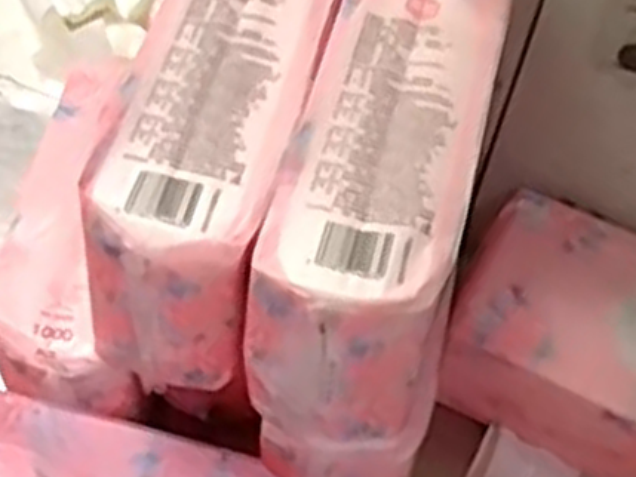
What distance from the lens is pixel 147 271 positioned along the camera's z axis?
49.2 centimetres

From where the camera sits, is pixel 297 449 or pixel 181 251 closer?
pixel 181 251

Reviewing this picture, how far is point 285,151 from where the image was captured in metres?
0.53

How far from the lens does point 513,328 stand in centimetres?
66.7

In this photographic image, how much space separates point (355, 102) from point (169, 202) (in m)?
0.11

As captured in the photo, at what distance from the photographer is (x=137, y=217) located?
49.9cm

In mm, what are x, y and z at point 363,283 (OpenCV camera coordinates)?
(20, 20, 480)

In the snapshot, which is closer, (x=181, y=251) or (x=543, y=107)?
(x=181, y=251)

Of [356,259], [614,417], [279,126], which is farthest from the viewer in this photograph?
[614,417]

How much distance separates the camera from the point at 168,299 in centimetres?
50.6

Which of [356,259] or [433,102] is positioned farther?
[433,102]

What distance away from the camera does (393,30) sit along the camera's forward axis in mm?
578

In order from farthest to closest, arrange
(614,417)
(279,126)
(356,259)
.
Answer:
(614,417) → (279,126) → (356,259)

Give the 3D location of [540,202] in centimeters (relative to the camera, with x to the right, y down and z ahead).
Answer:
(14.4, -2.4, 72.8)

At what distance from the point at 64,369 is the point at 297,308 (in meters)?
0.18

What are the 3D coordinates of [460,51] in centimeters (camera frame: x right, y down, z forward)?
(7.3, -9.7, 57.6)

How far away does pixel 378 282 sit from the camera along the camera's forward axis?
0.48 meters

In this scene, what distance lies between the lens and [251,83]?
0.55 metres

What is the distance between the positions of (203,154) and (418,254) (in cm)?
11.4

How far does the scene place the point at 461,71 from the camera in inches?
22.29

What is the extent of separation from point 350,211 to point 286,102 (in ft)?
0.24

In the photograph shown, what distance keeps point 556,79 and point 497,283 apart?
0.423 ft

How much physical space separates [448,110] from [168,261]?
0.16 metres
